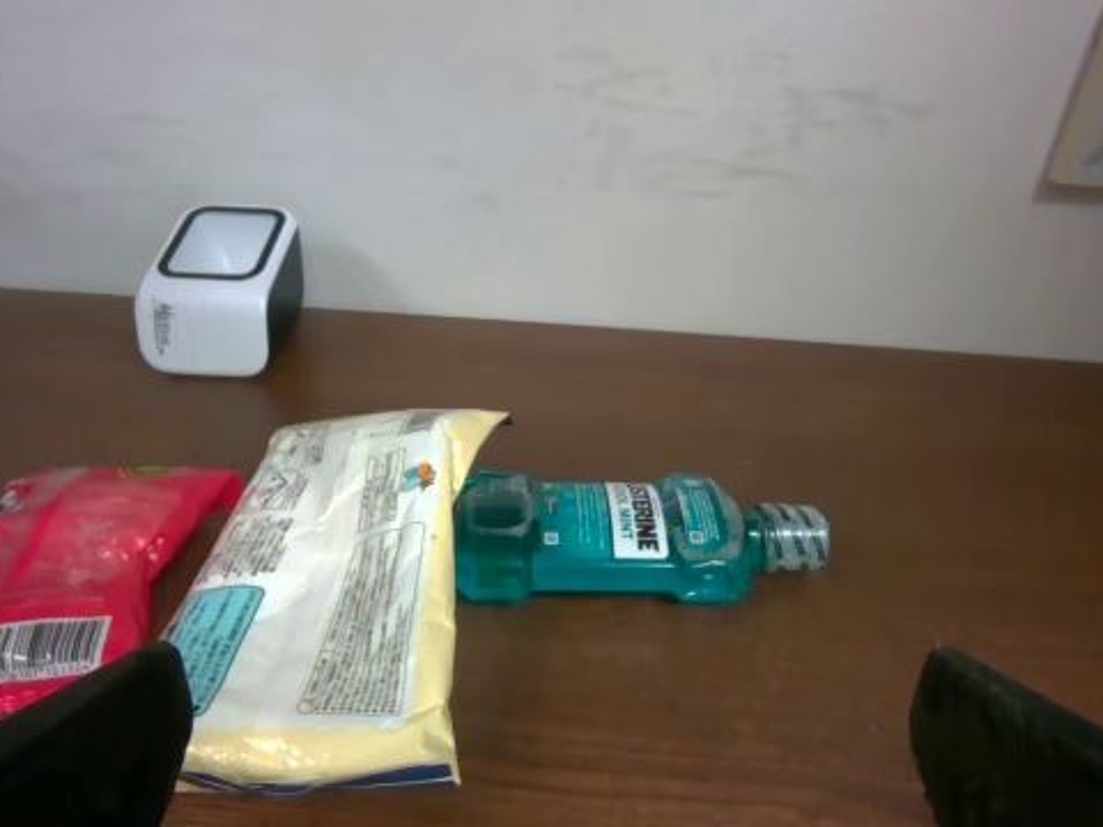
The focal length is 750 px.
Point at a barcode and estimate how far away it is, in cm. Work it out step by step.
Position in the image: (35, 651)
Opposite edges: (39, 620), (46, 679)
Apparent span = sqrt((46 - 39)**2 + (679 - 620)**2) = 59 px
Real span ~ 2.2 cm
Depth = focal length * real span / apparent span = 750 * 2.2 / 59 = 28.0 cm
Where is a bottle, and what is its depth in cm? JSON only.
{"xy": [658, 538], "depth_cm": 33.3}
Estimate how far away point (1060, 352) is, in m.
0.616
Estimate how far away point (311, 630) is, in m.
0.279
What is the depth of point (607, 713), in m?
0.292
